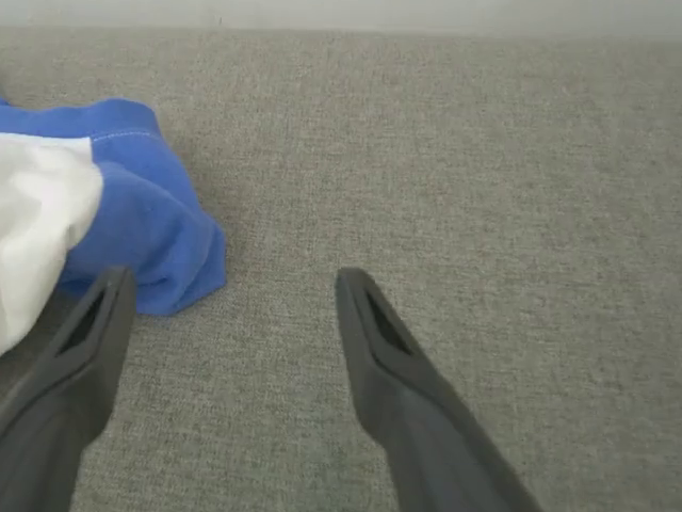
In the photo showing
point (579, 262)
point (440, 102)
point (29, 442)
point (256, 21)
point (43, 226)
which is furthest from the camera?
point (256, 21)

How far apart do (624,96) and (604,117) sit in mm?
24

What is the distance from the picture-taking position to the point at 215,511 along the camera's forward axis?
15.0 cm

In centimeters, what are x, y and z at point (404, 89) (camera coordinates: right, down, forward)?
(3.1, -8.4, 27.1)

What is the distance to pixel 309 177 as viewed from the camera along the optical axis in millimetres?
223

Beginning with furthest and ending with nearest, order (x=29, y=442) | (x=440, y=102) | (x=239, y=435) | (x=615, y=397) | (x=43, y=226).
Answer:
(x=440, y=102)
(x=615, y=397)
(x=239, y=435)
(x=43, y=226)
(x=29, y=442)

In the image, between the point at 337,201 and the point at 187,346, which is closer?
the point at 187,346

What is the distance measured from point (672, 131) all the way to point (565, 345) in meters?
0.137

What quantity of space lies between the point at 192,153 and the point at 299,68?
0.087 meters

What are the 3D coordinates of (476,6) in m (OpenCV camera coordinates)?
(0.100, -0.186, 0.406)

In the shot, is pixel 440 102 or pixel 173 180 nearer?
pixel 173 180

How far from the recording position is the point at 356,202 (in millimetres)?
218

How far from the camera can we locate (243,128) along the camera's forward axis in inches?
9.42

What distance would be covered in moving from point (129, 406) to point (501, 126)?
0.655ft

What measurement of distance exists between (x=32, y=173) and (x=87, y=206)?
0.028 meters

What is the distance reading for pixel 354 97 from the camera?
262 millimetres

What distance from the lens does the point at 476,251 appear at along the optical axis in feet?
0.689

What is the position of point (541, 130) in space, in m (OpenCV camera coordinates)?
(0.090, -0.058, 0.257)

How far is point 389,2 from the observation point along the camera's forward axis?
1.319 ft

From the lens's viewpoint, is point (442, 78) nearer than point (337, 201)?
No

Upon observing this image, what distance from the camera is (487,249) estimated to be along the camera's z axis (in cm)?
21.1

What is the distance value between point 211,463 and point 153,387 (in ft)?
0.098

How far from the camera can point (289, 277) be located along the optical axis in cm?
19.4
